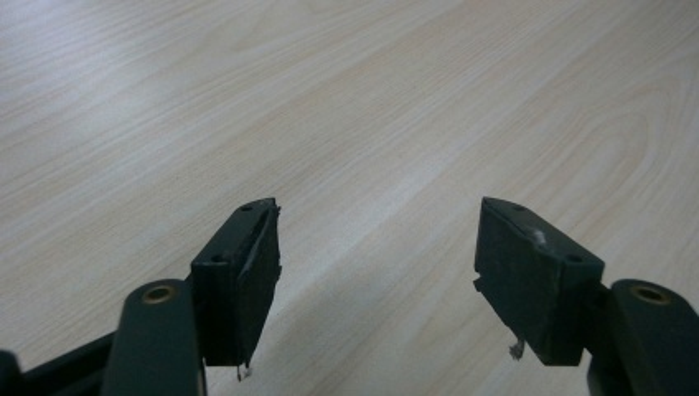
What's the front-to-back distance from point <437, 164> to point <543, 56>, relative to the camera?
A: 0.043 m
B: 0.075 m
A
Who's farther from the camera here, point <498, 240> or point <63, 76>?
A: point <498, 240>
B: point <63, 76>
B
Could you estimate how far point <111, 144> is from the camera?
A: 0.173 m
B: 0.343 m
A
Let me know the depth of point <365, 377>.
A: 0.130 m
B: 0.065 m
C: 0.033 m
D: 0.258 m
A
